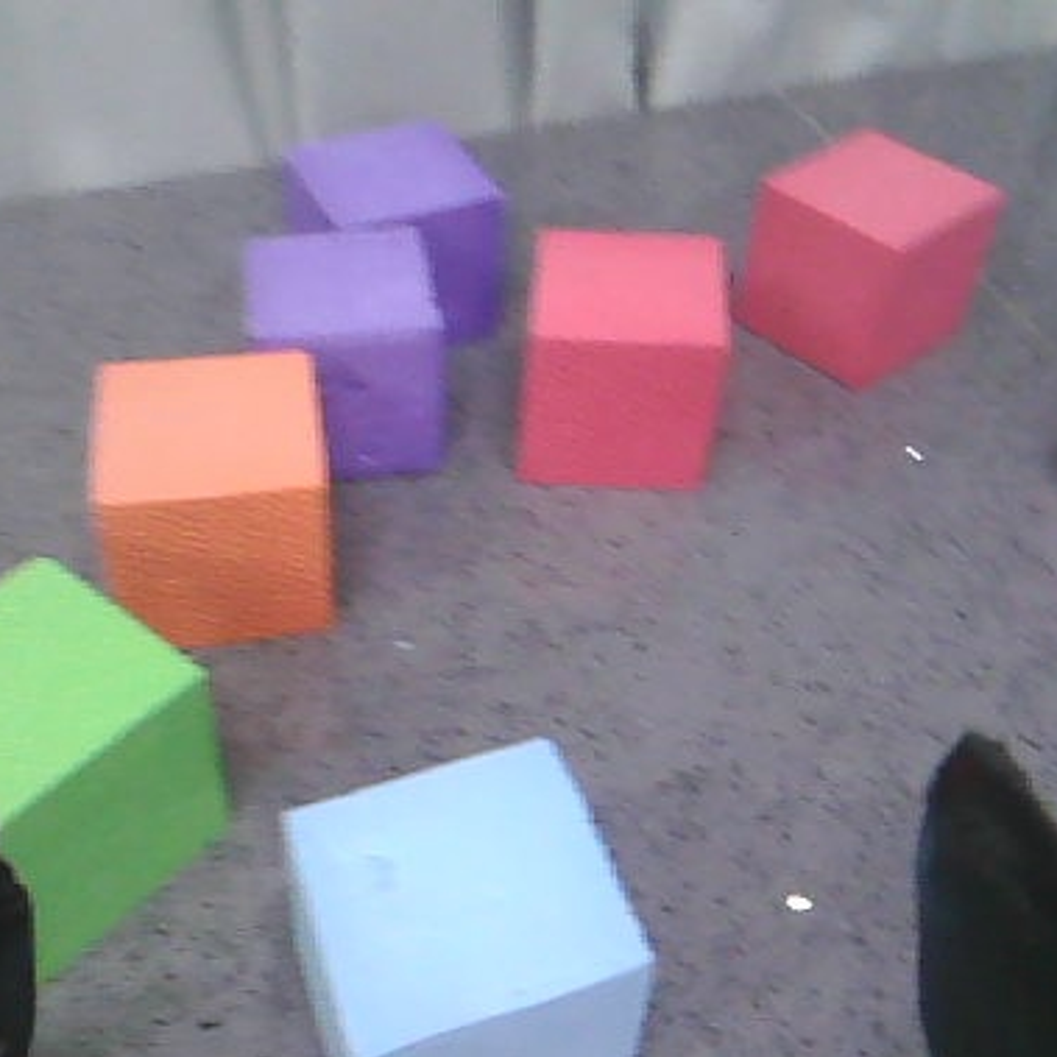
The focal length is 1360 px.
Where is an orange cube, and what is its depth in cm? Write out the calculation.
Pixel: (210, 475)
Edges: (199, 357), (221, 643)
Span in the image = sqrt((221 - 199)^2 + (643 - 357)^2) = 287 px
True span: about 8.1 cm
Distance = focal length * true span / span in the image = 1360 * 8.1 / 287 = 38.4 cm
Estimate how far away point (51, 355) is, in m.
0.491
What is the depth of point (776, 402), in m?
0.482
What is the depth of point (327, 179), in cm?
46.4
